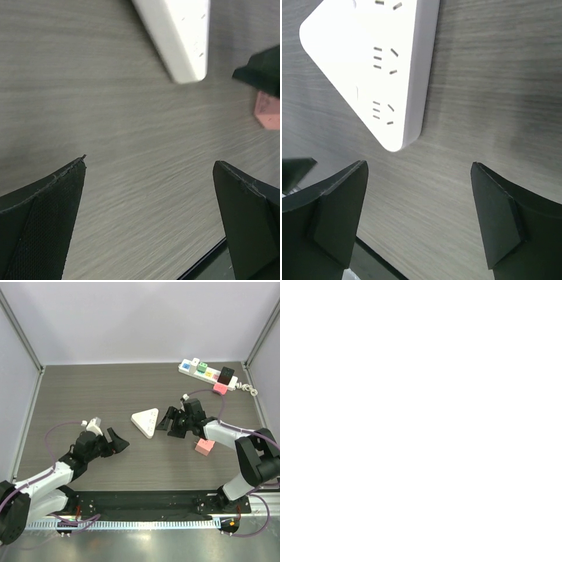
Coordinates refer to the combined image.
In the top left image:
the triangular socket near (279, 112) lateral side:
Right.
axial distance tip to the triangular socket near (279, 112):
7.5 in.
